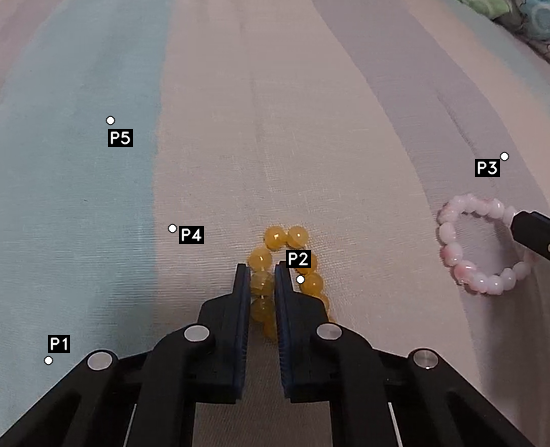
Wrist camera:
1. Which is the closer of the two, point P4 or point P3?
Point P4
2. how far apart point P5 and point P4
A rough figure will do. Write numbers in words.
Eight centimetres
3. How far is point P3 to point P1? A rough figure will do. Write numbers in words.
Thirty-one centimetres
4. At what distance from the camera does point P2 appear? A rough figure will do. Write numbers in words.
Twelve centimetres
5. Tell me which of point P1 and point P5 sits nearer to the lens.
Point P1
